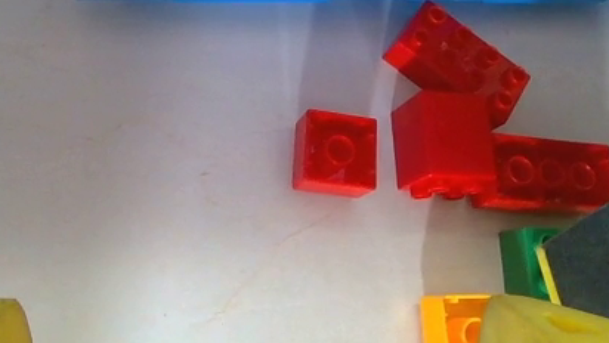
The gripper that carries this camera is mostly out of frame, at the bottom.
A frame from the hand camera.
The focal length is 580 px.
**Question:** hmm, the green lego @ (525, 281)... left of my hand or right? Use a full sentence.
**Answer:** In this image, the green lego @ (525, 281) sits on the gripper's right.

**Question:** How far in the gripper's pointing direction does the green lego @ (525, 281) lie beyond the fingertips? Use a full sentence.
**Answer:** Counting only the direction the gripper points, the green lego @ (525, 281) is ahead of the jaw tips by 12.3 cm.

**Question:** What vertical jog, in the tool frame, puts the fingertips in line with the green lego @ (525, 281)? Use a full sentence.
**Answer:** For the arm to point straight at the green lego @ (525, 281), its up/down shift in the gripper's frame is 10.1 cm down.

